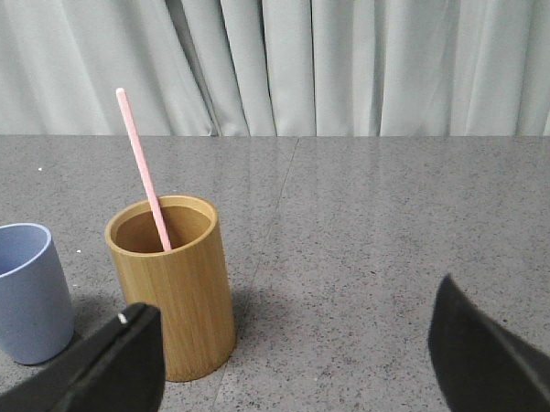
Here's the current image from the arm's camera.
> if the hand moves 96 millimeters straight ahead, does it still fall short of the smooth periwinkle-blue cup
Yes
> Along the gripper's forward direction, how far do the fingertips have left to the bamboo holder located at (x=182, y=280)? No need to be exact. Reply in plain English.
Around 181 millimeters forward.
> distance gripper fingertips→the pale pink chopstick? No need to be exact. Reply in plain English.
Around 287 millimeters, I'd say.
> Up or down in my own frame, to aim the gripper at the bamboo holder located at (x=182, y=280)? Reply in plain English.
Move the gripper down.
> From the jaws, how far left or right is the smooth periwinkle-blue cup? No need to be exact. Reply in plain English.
I'd say 204 millimeters left.
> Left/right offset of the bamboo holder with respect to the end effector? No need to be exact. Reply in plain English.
Should be 76 millimeters left.
